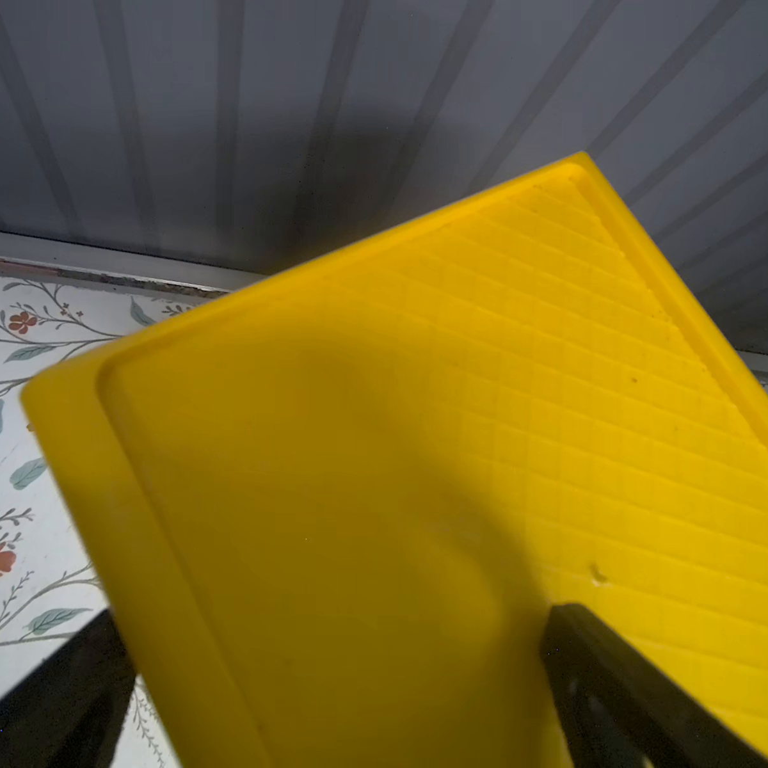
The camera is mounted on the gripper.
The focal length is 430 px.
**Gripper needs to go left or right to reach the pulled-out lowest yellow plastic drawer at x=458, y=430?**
right

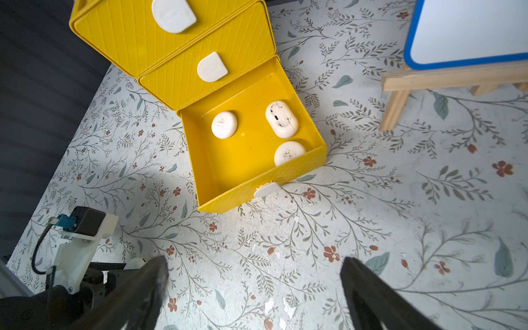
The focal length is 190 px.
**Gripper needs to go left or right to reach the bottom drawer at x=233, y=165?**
left

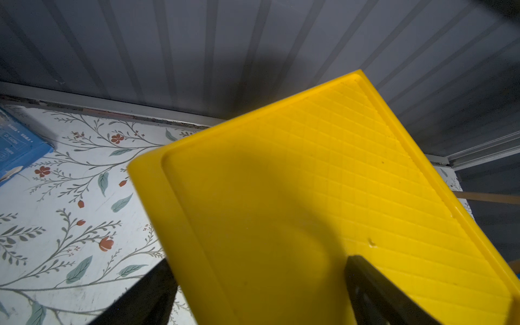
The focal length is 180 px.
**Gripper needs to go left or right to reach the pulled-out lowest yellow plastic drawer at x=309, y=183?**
right

